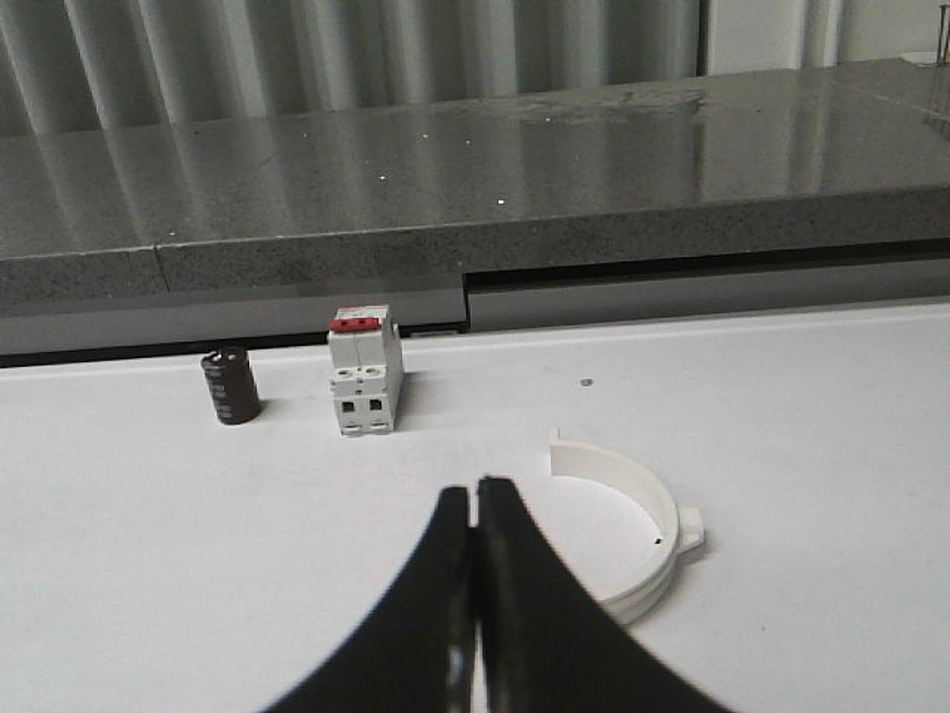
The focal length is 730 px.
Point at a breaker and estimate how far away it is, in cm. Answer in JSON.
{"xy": [364, 334], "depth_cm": 46.3}
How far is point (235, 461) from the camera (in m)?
0.467
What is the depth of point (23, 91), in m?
1.046
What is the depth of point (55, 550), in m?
0.407
